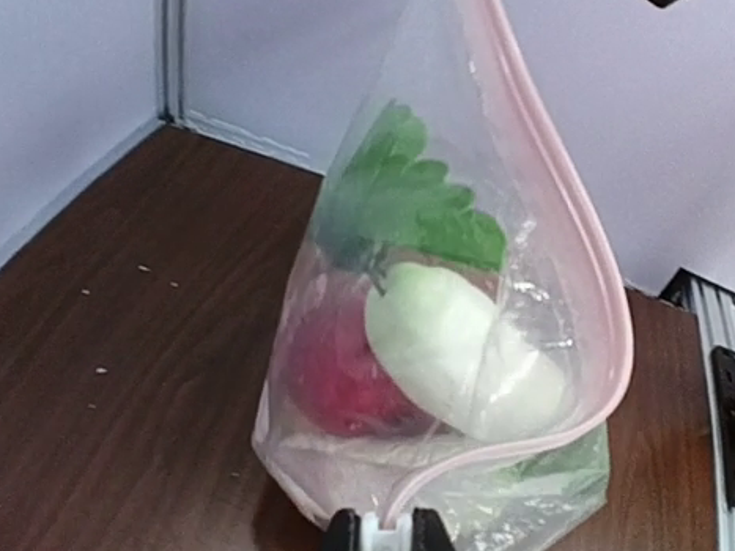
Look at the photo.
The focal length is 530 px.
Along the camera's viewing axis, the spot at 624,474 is 39.8 cm out.
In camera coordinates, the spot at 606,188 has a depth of 56.6 cm.
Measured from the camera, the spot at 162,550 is 29.8 cm away.
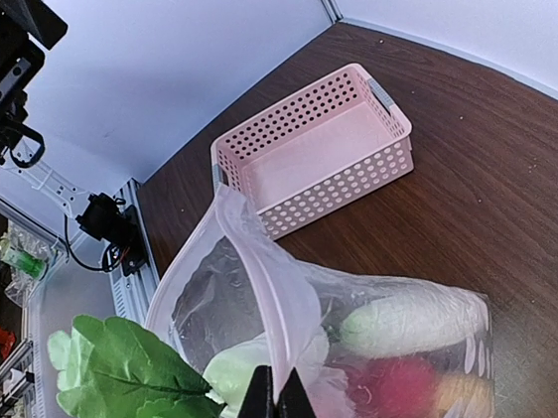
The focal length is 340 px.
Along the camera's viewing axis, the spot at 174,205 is 69.6 cm out.
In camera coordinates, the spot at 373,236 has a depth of 43.9 cm.
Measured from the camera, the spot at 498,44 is 45.2 cm away.
